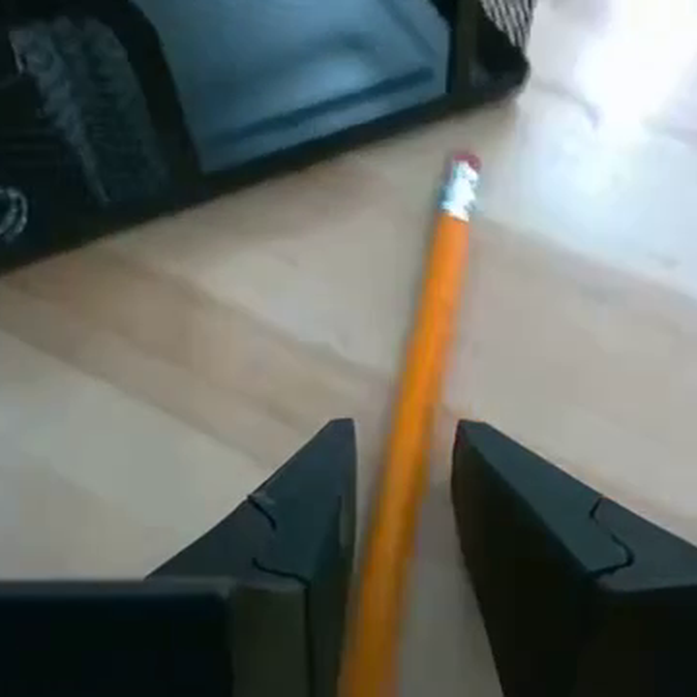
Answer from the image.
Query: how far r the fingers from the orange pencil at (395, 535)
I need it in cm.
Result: Around 1.5 cm
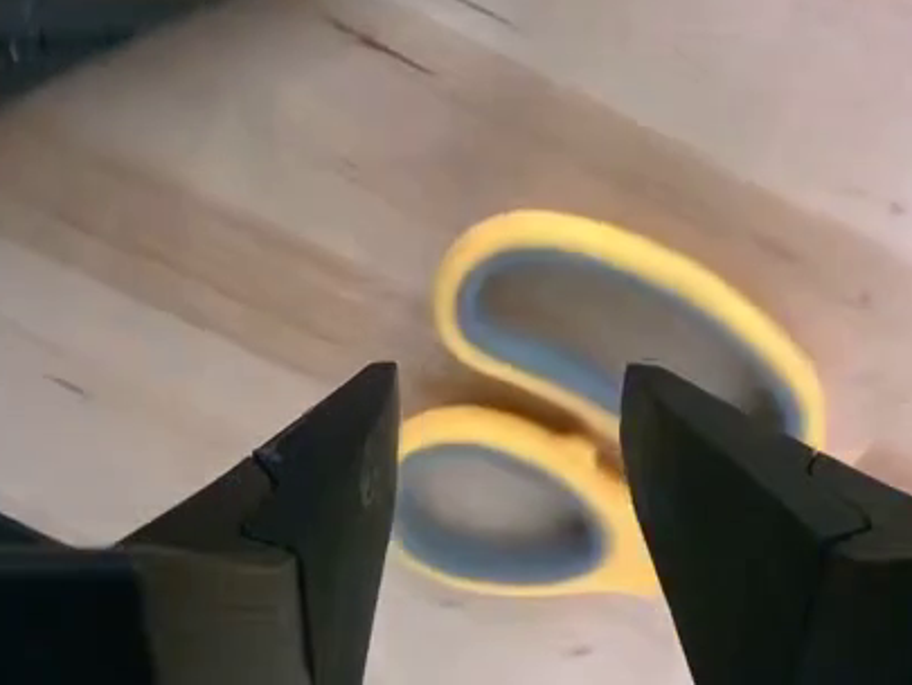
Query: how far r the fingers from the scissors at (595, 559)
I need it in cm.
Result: Around 5.3 cm
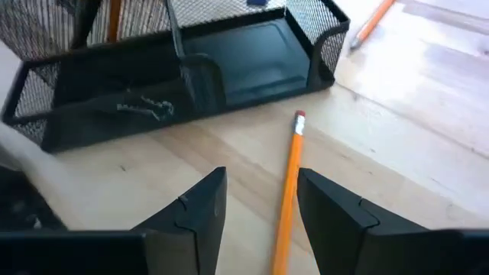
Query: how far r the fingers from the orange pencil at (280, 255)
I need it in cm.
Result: Around 4.5 cm
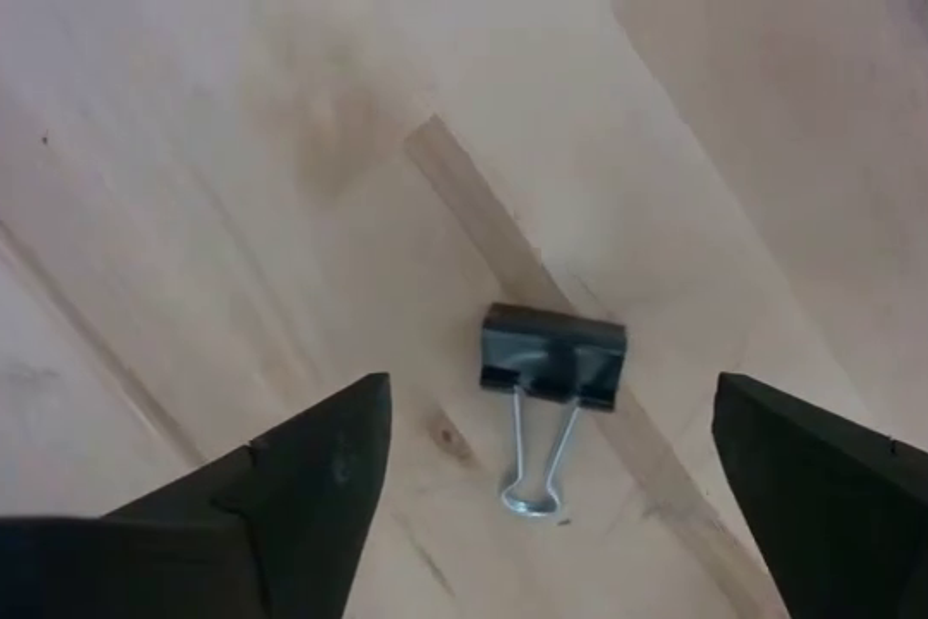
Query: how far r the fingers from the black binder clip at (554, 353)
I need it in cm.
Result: Around 1.9 cm
